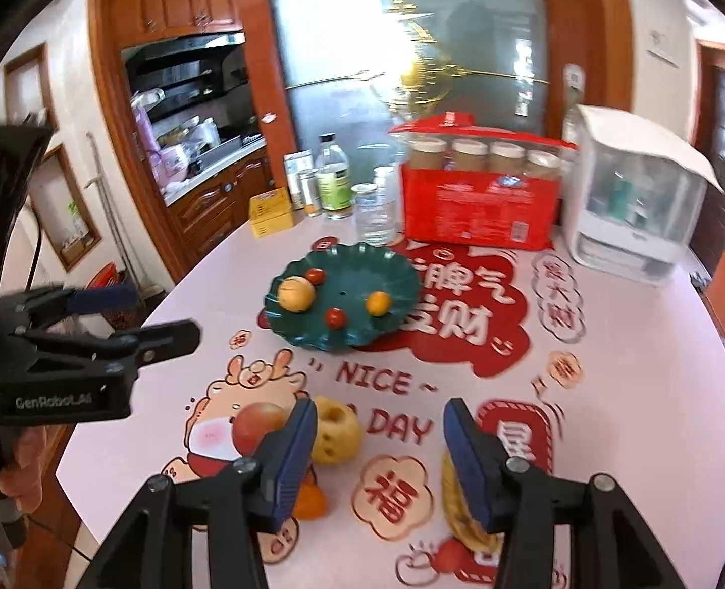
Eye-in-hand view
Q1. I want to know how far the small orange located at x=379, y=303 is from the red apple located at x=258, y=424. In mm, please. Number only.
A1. 227

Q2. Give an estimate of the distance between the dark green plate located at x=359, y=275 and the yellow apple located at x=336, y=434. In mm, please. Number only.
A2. 296

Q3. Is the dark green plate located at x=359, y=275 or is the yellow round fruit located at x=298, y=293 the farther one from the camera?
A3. dark green plate

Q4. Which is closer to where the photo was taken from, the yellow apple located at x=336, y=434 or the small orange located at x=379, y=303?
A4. yellow apple

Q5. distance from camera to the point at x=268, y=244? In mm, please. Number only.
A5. 661

